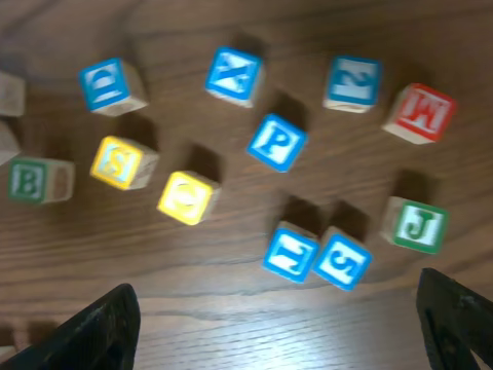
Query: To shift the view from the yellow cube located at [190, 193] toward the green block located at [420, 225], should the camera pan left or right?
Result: Right.
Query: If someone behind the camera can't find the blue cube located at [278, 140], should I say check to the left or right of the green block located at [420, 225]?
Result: Left.
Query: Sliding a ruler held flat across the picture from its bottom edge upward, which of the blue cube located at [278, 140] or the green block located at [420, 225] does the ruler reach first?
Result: The green block.
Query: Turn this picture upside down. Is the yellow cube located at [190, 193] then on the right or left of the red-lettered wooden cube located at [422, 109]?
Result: Right.
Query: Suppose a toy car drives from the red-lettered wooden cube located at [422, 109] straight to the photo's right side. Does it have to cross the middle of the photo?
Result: No.
